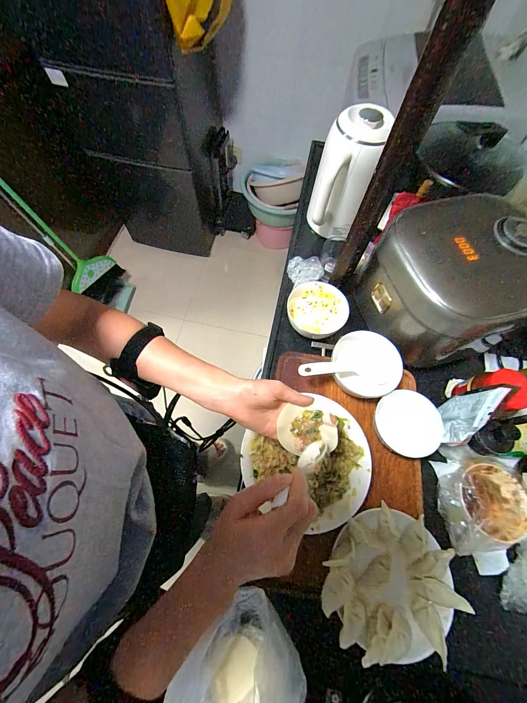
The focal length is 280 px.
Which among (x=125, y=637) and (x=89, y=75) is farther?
(x=89, y=75)

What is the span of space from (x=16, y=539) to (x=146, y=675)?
0.18m

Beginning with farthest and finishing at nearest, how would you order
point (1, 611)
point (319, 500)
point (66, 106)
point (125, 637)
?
point (66, 106) → point (319, 500) → point (125, 637) → point (1, 611)

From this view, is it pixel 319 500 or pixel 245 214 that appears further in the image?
pixel 245 214

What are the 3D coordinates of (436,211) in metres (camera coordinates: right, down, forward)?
(0.319, -0.259, 0.520)

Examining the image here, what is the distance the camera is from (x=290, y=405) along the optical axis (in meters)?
0.39

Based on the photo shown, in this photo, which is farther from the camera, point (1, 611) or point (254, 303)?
point (254, 303)

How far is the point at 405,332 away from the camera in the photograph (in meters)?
0.55

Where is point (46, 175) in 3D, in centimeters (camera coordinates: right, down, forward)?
(-106.8, -86.6, 138.5)

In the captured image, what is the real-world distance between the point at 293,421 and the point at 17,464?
292 millimetres

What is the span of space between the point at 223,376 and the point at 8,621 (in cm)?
26.2

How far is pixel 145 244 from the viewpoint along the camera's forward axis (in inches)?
72.13

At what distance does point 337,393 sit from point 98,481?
0.44m

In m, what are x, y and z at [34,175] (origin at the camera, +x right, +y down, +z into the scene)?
(-1.120, -0.858, 1.376)

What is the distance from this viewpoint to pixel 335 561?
404mm

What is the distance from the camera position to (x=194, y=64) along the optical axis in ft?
4.49

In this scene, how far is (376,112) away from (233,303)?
1.81 m

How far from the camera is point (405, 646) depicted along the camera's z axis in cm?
37.5

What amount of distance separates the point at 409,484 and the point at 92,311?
562 millimetres

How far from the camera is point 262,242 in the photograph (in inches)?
74.49

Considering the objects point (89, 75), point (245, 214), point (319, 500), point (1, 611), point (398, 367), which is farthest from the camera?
point (245, 214)

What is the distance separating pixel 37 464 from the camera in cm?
18.1

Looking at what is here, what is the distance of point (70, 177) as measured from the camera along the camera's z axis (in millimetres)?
1427
